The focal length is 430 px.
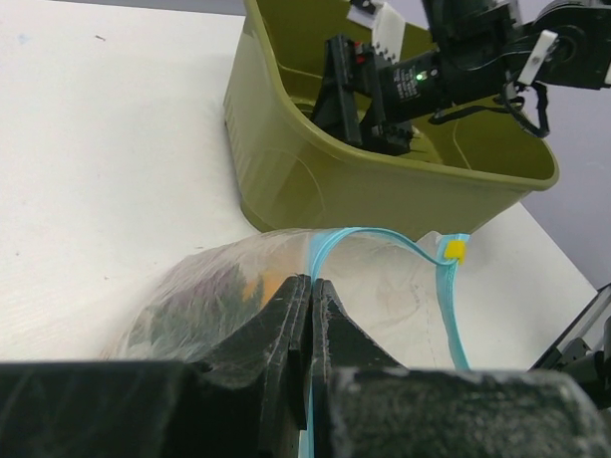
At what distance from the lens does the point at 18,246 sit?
36.7 centimetres

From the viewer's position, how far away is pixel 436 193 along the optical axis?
426mm

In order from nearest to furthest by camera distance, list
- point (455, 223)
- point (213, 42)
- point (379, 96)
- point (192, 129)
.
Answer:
point (379, 96) → point (455, 223) → point (192, 129) → point (213, 42)

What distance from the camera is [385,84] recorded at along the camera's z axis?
15.90 inches

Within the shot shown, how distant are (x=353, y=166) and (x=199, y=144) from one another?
0.229 metres

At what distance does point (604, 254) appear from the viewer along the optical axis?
28.85 inches

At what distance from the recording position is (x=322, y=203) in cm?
40.7

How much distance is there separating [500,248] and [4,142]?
642mm

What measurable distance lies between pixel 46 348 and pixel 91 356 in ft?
0.103

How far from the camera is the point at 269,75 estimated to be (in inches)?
14.89

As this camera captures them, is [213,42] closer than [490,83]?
No

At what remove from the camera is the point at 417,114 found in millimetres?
408

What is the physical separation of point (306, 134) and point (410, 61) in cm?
13.0

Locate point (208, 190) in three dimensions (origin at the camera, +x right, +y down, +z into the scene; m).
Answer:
(-0.106, -0.042, 0.485)

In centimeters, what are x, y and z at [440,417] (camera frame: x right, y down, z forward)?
(1.0, 1.4, 3.1)

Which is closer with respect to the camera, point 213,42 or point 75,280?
point 75,280

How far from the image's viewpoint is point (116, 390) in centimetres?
3.3

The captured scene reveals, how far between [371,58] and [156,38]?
0.345 meters

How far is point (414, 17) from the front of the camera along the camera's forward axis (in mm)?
909

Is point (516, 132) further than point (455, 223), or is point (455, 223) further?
point (516, 132)

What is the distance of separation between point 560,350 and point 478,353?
154 millimetres

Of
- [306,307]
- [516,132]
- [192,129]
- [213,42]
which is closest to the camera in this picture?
[306,307]

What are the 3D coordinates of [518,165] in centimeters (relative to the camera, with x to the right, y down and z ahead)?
(29.3, -8.7, 57.9)
